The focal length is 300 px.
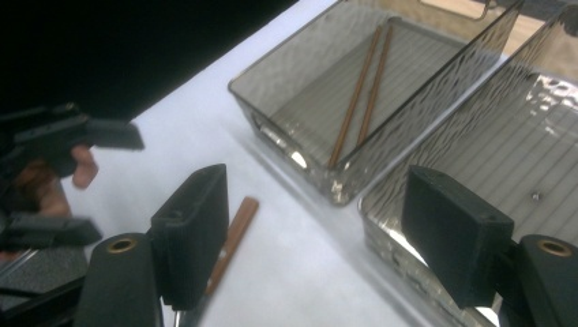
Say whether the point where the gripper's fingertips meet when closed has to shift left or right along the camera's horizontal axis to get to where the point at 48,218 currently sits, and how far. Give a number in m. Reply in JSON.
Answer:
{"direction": "left", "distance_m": 0.149}

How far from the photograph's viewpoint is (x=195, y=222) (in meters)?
0.069

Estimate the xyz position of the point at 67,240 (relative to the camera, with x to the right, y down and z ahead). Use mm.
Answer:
(-128, 45, 170)

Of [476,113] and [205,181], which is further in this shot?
[476,113]

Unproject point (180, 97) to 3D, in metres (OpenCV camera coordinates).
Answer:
(-0.156, -0.096, 0.428)

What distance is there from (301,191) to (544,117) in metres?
0.242

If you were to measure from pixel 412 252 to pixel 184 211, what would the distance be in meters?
0.157

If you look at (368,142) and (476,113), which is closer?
(368,142)

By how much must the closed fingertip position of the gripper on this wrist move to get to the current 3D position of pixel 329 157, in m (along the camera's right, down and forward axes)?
(0.034, -0.013, 0.202)

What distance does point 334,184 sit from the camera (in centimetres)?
24.3

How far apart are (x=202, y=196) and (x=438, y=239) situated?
0.213 ft

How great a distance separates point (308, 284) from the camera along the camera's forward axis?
0.840ft

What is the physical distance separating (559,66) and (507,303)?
1.120ft

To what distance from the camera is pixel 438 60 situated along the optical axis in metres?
0.347

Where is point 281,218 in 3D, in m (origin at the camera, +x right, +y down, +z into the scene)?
(-0.007, 0.055, 0.293)

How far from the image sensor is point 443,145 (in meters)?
0.261

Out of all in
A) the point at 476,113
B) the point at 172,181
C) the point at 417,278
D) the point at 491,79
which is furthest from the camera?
the point at 172,181

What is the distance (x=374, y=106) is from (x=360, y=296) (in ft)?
0.654

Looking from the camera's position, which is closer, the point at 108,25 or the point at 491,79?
the point at 491,79

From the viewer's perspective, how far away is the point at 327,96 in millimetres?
360

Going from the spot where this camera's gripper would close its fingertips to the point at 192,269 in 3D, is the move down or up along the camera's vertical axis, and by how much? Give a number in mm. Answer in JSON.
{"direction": "down", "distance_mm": 18}

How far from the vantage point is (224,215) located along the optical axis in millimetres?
93

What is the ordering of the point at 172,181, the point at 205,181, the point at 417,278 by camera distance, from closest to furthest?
1. the point at 205,181
2. the point at 417,278
3. the point at 172,181

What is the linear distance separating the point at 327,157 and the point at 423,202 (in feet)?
0.749

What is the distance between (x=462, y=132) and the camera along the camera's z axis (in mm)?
275

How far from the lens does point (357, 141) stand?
315 mm

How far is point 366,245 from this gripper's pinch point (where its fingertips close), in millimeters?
174
